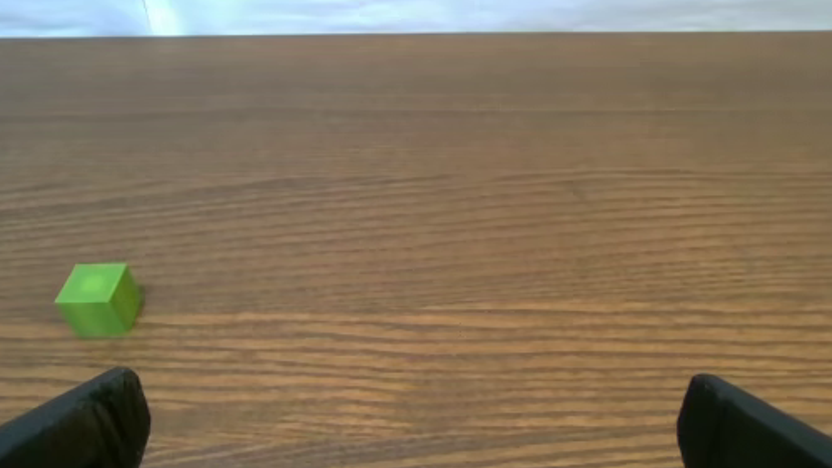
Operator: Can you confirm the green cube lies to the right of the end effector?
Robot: No.
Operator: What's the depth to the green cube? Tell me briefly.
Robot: Depth: 26.6 cm.
